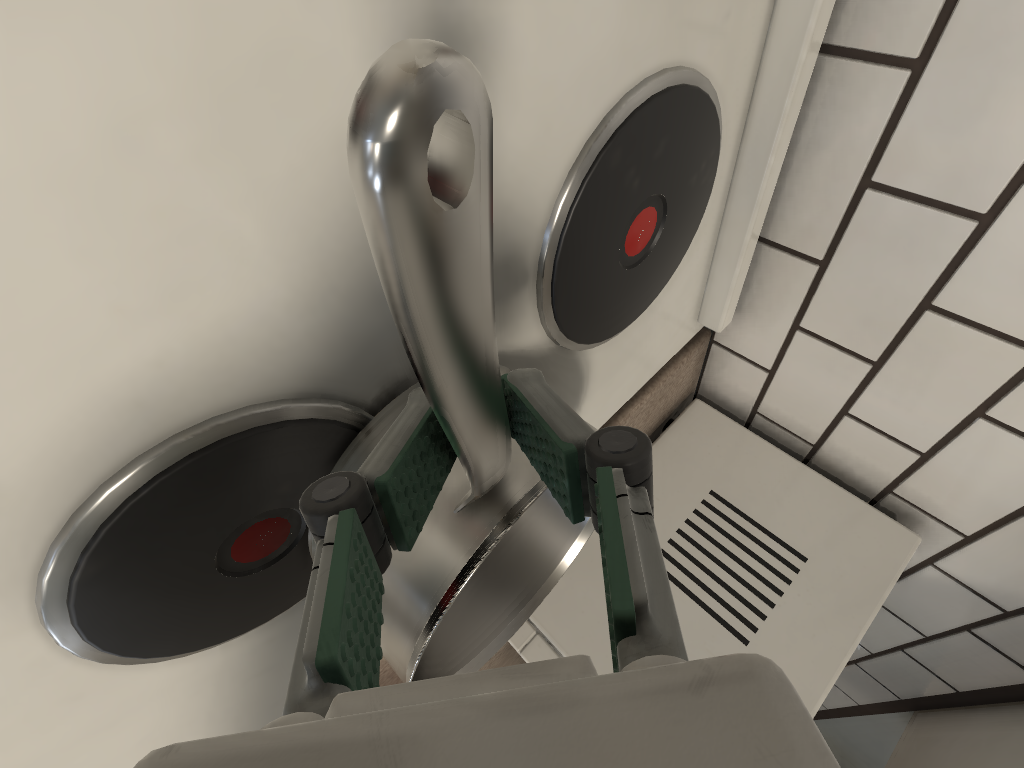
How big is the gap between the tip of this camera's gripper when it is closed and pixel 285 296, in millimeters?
95

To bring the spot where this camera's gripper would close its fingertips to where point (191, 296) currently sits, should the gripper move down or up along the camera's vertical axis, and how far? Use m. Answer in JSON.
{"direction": "up", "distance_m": 0.042}

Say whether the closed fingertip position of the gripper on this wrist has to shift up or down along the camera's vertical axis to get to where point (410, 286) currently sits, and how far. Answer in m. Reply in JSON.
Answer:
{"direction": "up", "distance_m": 0.030}

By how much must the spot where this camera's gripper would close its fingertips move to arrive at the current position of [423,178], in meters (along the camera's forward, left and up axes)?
(-0.090, 0.003, 0.041)

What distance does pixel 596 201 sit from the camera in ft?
0.921

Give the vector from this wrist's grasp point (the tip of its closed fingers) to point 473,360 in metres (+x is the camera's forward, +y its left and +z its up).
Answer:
(-0.040, 0.000, 0.018)

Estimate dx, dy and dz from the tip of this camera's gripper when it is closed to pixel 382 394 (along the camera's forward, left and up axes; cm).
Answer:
(9.7, 5.8, 0.7)

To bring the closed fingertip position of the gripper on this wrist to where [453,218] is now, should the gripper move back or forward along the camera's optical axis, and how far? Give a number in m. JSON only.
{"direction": "back", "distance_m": 0.079}

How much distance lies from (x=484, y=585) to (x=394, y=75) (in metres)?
0.342

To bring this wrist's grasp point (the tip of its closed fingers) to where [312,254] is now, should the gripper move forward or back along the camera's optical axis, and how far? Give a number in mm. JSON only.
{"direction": "forward", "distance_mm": 28}

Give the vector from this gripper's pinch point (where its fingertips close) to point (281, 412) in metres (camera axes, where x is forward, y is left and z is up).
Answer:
(0.053, 0.090, 0.000)

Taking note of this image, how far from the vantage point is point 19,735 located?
211mm

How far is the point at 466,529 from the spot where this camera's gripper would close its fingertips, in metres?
0.069

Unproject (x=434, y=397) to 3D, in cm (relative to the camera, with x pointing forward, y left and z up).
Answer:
(12.2, 2.0, -0.3)

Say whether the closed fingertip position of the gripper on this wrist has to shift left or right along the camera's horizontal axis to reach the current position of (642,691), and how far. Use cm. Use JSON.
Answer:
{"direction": "right", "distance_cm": 2.4}

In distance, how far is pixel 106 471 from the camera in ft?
0.576

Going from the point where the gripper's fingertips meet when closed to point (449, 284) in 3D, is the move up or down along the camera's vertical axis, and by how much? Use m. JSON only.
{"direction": "up", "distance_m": 0.031}

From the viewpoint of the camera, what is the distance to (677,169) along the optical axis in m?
0.325
